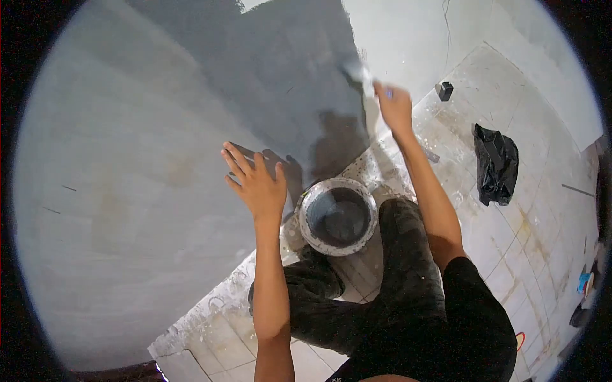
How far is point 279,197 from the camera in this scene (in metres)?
0.386

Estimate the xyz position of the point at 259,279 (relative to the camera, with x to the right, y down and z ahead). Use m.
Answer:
(-0.097, 0.155, 0.339)

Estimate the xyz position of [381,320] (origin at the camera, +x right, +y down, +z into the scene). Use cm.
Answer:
(20.0, 35.2, 44.9)

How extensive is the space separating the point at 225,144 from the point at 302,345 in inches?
38.07

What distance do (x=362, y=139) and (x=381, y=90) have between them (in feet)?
1.472

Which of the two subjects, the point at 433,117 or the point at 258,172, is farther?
the point at 433,117

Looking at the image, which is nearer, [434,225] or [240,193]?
[434,225]

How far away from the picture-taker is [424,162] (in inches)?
12.92

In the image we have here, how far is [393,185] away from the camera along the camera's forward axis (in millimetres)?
845

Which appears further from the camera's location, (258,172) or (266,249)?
(258,172)

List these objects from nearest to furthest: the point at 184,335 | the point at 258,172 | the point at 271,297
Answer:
the point at 271,297
the point at 258,172
the point at 184,335

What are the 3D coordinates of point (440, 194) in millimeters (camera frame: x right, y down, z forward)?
(252, -5, 322)

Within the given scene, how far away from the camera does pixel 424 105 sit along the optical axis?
0.831 metres

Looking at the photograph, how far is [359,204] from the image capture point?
2.992 ft

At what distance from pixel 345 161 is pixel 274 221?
574mm

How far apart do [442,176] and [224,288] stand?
4.222 ft

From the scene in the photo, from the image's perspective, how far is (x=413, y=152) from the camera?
0.332 m

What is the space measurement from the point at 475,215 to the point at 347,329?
744 millimetres

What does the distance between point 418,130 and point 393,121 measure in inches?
25.59

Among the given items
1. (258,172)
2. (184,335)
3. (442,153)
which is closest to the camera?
(258,172)

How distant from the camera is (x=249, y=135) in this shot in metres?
0.416

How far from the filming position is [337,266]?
31.59 inches

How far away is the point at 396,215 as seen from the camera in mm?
589
